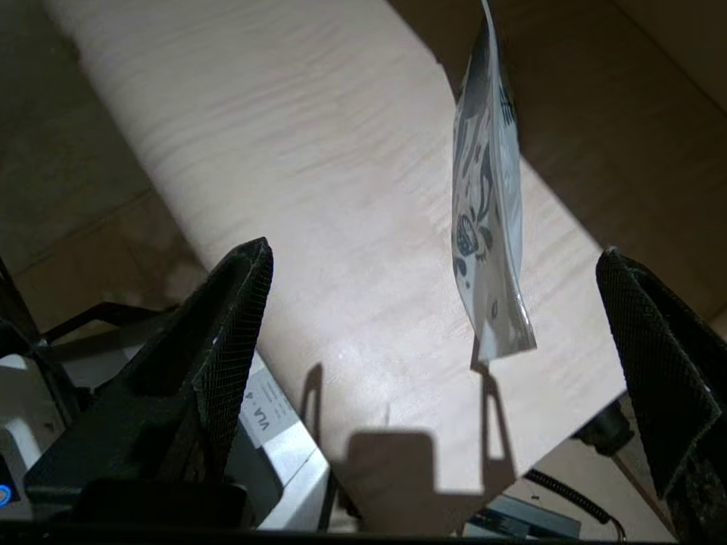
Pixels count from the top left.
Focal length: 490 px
distance camera to the point at column 565, row 194 (cm): 31
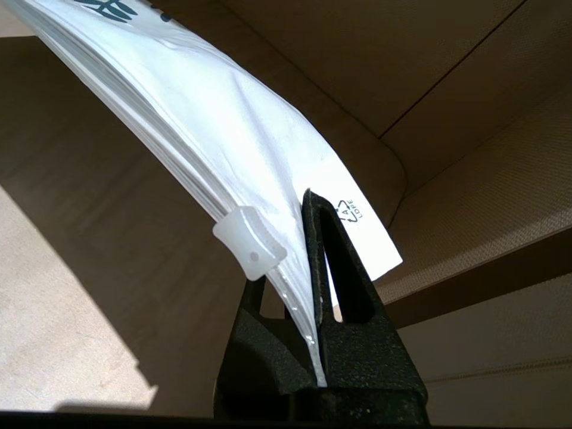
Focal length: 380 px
distance camera to the point at column 476, row 275 (cm): 17
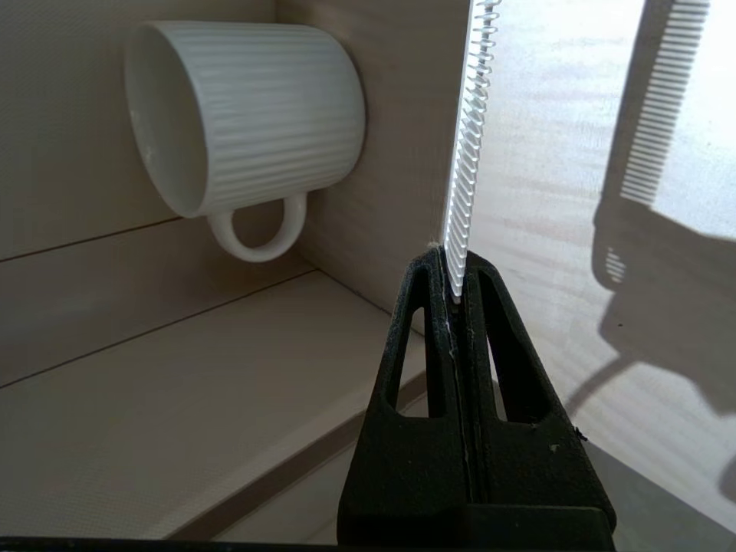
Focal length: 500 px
distance camera to the point at column 137, row 225 (cm): 31
